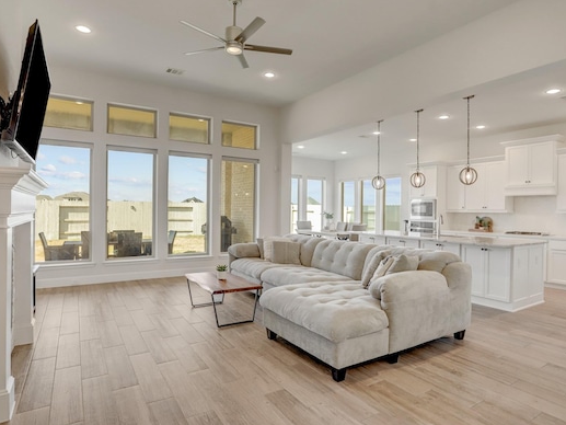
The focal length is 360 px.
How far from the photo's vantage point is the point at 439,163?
8.20 metres

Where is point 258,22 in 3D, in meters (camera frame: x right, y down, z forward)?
(-0.21, -1.72, 3.25)

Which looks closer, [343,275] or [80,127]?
[343,275]

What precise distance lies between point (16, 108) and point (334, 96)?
4612 millimetres

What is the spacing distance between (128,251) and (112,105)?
98.2 inches

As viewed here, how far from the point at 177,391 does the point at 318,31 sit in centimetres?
395

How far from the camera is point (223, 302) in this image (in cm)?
484

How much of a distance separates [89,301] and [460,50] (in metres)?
5.57

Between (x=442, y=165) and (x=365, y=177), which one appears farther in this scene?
(x=365, y=177)

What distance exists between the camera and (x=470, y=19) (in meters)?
3.70

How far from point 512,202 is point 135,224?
756 cm

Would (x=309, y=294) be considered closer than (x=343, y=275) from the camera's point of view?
Yes

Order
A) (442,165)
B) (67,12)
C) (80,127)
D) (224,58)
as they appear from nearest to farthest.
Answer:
(67,12) < (224,58) < (80,127) < (442,165)

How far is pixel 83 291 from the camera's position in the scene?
5510 mm

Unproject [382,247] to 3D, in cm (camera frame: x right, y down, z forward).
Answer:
(121, 42, 422)

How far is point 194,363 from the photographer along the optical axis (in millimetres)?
2973

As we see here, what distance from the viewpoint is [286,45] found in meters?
4.62

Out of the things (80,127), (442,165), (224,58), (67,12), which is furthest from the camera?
(442,165)

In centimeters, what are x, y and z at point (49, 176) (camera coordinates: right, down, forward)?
(-364, -56, 588)

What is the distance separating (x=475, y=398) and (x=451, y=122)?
19.1 ft

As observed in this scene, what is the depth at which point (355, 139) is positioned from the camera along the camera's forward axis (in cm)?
870

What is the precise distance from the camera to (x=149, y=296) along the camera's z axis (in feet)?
17.1

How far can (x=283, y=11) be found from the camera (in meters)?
3.85
